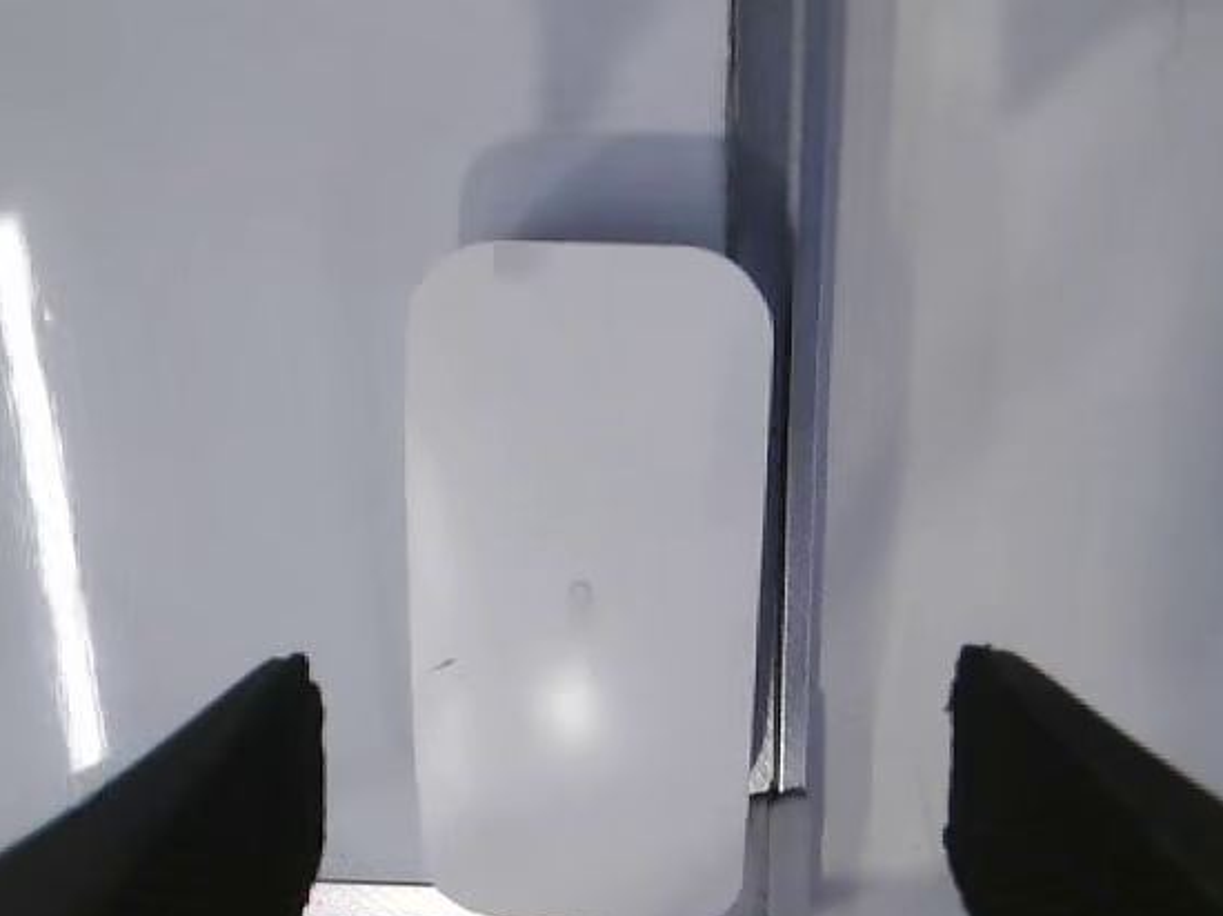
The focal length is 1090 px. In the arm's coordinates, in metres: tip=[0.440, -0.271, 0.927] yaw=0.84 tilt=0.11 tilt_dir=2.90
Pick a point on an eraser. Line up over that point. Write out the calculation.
Eraser: pixel (588, 590)
Where the gripper would land: (644, 507)
Error right in the picture ≈ -0.009 m
Error up in the picture ≈ -0.015 m
Picture right, in the arm's axes = (cos(yaw), sin(yaw)) = (cos(0.84), sin(0.84)) = (0.667, 0.745)
Picture up, in the arm's axes = (-sin(yaw), cos(yaw)) = (-0.745, 0.667)
Move = error right * picture right + error up * picture up = -0.009 * (0.667, 0.745) + (-0.015) * (-0.745, 0.667) = (0.005, -0.017) m
Target = tip + move = (0.440, -0.271) + (0.005, -0.017) = (0.445, -0.288) m
Length of the move = sqrt(0.005^2 + (-0.017)^2) = 0.018 m
Lined up before moving (within 0.02 m)? 0.018 < 0.02, so yes
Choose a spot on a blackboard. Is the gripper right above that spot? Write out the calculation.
Blackboard: pixel (192, 443)
Where the gripper would land: (644, 507)
Error right in the picture ≈ -0.096 m
Error up in the picture ≈ -0.001 m
Picture right, in the arm's axes = (cos(yaw), sin(yaw)) = (cos(0.84), sin(0.84)) = (0.667, 0.745)
Picture up, in the arm's axes = (-sin(yaw), cos(yaw)) = (-0.745, 0.667)
Move = error right * picture right + error up * picture up = -0.096 * (0.667, 0.745) + (-0.001) * (-0.745, 0.667) = (-0.063, -0.072) m
Target = tip + move = (0.440, -0.271) + (-0.063, -0.072) = (0.377, -0.343) m
Length of the move = sqrt((-0.063)^2 + (-0.072)^2) = 0.096 m
Lined up (within 0.02 m)? 0.096 >= 0.02, so no
